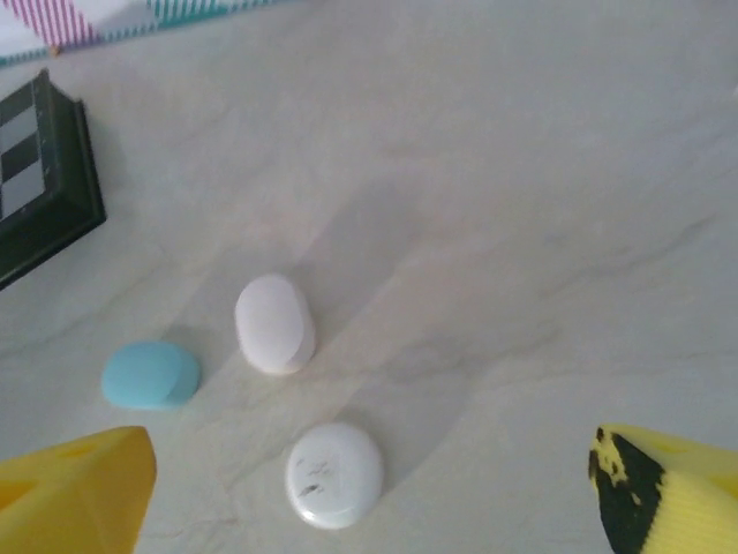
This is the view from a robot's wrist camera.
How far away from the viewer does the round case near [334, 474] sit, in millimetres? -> Looks like 228 millimetres.
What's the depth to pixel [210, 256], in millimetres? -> Approximately 327 millimetres.
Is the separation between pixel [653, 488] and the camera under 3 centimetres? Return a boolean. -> False
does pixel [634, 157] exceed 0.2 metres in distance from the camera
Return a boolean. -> True
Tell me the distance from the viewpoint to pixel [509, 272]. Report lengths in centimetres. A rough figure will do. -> That's 25 centimetres.
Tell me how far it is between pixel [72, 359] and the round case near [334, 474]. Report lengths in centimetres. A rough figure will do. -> Roughly 23 centimetres in a straight line.
